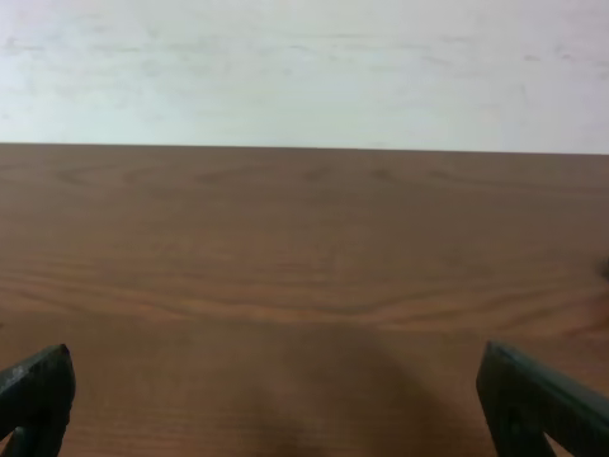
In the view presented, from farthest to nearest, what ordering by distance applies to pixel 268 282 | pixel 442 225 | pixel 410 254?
pixel 442 225 → pixel 410 254 → pixel 268 282

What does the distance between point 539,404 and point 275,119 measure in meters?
0.561

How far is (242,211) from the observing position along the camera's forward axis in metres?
0.465

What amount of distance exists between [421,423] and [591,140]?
0.534 meters

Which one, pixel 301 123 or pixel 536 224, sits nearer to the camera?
pixel 536 224

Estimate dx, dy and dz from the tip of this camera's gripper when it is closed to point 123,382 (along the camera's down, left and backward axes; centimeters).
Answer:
(7.2, 11.7, -18.0)

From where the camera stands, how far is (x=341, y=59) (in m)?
0.551

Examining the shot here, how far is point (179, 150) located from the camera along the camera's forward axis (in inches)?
23.63

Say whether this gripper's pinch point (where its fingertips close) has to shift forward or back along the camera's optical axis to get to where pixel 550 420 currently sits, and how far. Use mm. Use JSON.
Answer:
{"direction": "back", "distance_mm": 20}

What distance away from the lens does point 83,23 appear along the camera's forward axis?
53.0 cm

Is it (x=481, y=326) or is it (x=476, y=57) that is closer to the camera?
(x=481, y=326)

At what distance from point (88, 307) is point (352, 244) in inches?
9.86

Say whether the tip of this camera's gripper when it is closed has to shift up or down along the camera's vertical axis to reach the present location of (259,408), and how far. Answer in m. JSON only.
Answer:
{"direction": "down", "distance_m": 0.082}

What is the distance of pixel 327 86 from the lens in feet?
1.877

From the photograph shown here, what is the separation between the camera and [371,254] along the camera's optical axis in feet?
1.336

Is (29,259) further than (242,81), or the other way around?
(242,81)

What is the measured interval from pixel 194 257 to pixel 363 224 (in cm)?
18.2

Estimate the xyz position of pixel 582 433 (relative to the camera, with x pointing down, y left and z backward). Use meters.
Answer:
(0.032, -0.044, -0.068)

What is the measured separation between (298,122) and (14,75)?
42.5 centimetres

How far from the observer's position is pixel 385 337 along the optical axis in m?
0.320

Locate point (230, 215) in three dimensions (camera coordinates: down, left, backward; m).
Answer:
(-0.015, 0.084, -0.457)

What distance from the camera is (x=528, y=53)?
0.545 m

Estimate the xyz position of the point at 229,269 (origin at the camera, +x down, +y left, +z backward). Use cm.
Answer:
(3.8, 7.0, -37.9)

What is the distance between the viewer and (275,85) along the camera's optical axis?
1.877ft

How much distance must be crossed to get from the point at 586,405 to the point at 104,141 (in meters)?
0.680

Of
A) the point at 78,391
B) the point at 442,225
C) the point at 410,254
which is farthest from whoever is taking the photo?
the point at 442,225

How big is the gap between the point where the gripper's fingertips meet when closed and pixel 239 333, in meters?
0.231
